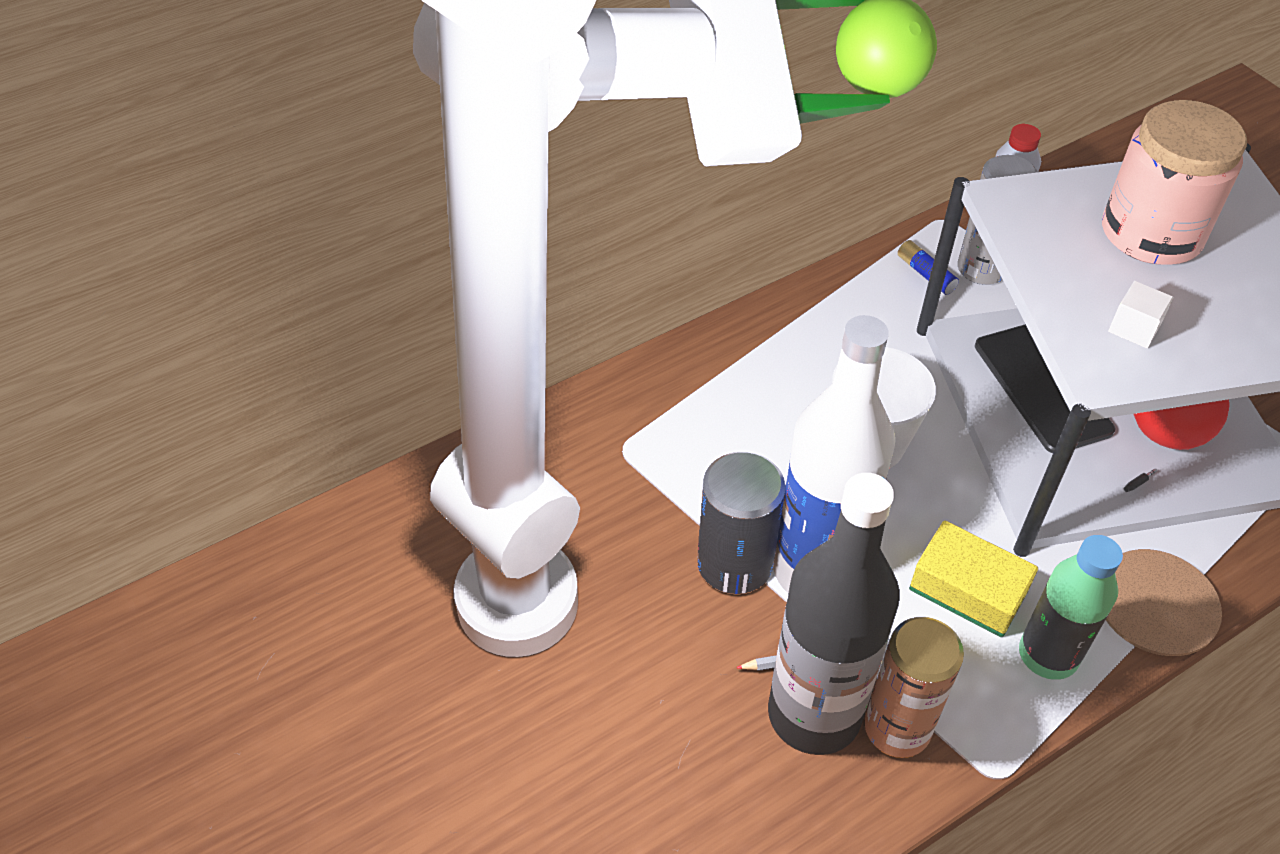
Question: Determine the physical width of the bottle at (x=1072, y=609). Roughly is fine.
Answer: About 5 cm

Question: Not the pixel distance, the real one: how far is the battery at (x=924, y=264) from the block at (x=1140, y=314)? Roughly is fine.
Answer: About 35 cm

